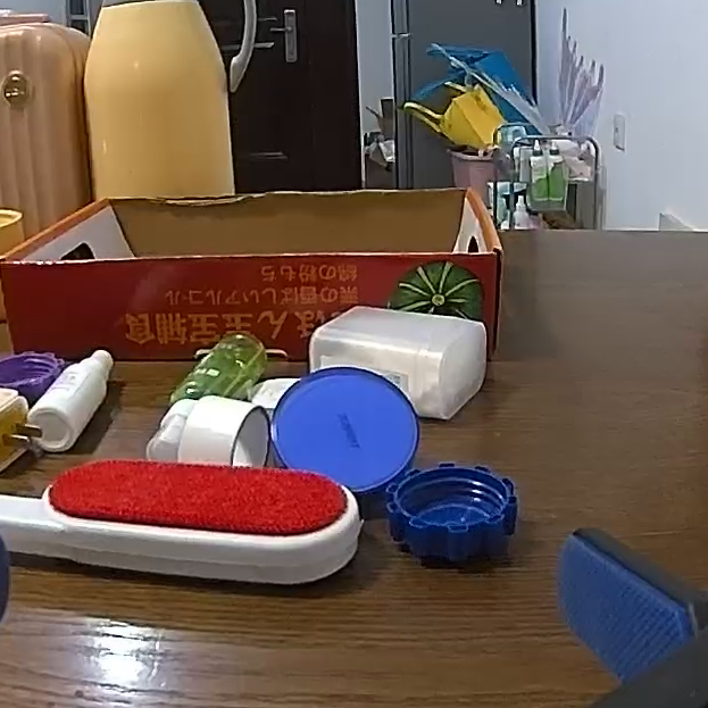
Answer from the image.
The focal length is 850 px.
<question>Were the wrist camera rolled upside down about its lens axis, would the blue ridged cap located at x=451, y=511 show up to the right or left of the small white bottle located at x=59, y=415?</question>
<answer>Left</answer>
<question>If the gripper were directly over the small white bottle located at x=59, y=415 but should be over the blue ridged cap located at x=451, y=511, which way should it shift to correct the error, right or left?</question>
<answer>Right</answer>
